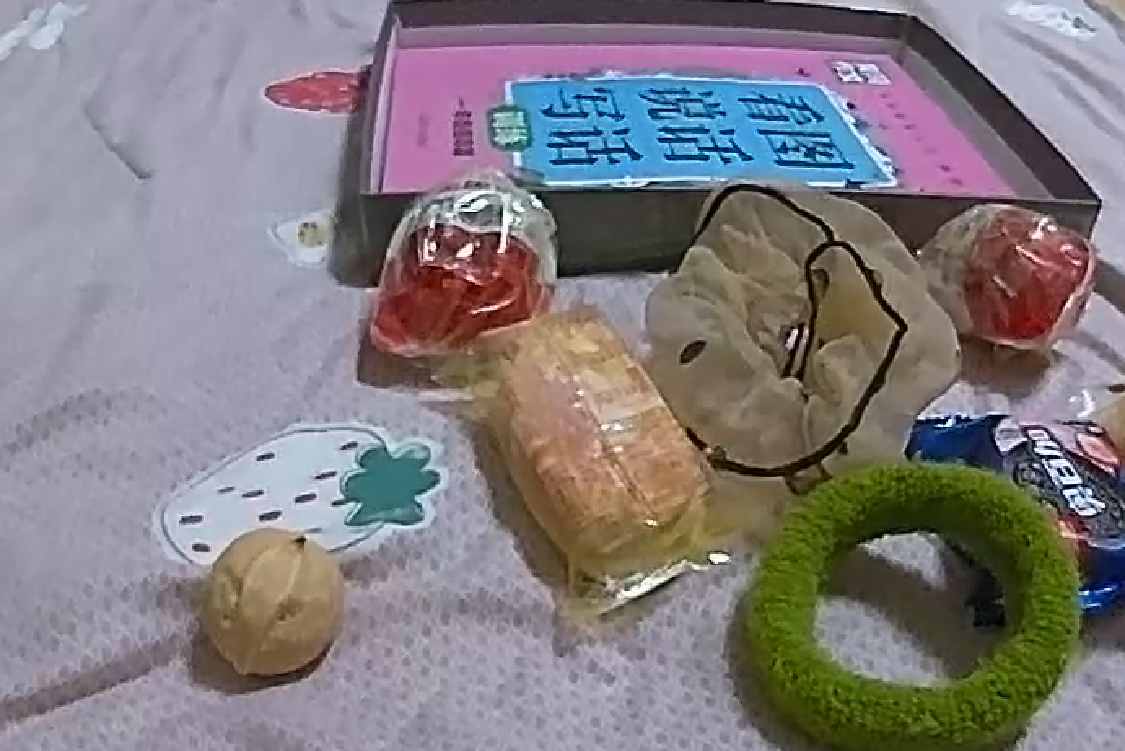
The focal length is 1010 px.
Which horizontal direction in the frame leads the beige scrunchie to the dark shallow box at pixel (1036, 171)? Right.
Quick check: is the walnut more than 7cm wide? No.
Up or down: where is the dark shallow box at pixel (1036, 171) in the image relative to the beige scrunchie? Up.
